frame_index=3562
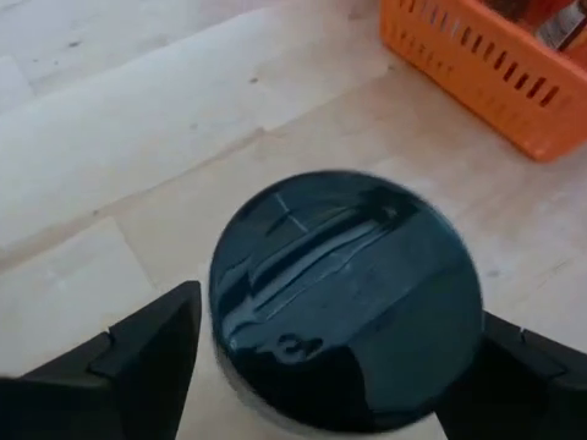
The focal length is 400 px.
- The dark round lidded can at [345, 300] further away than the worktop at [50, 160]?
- No
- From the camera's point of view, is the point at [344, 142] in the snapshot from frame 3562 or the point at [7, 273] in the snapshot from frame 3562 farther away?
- The point at [344, 142] in the snapshot from frame 3562
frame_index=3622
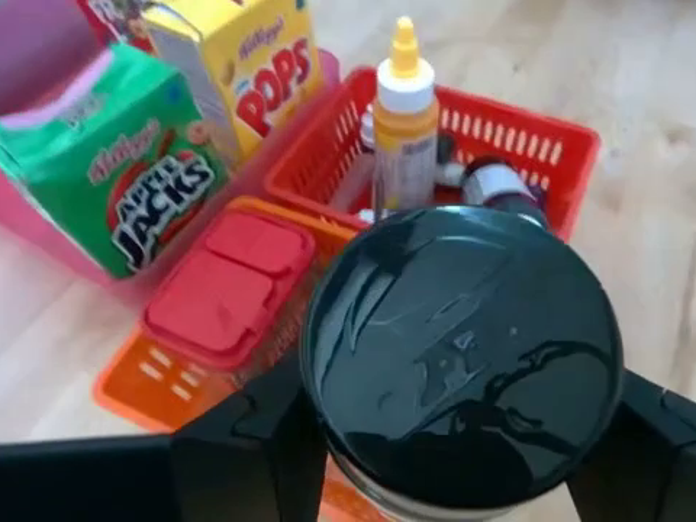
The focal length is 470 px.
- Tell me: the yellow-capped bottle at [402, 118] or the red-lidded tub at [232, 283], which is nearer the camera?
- The red-lidded tub
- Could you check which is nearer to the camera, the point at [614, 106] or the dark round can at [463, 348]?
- The dark round can at [463, 348]
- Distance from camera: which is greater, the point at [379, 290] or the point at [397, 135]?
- The point at [397, 135]
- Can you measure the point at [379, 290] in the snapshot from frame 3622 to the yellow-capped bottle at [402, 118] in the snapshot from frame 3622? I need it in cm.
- ~16.7 cm
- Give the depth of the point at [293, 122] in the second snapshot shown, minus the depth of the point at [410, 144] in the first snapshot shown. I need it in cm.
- 5.3 cm
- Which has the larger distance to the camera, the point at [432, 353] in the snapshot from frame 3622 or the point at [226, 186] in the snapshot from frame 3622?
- The point at [226, 186] in the snapshot from frame 3622
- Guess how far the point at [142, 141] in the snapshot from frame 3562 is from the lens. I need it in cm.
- ~20.8 cm
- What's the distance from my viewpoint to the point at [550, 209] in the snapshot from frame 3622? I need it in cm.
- ~25.6 cm
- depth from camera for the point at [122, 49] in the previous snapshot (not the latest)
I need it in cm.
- ~23.8 cm
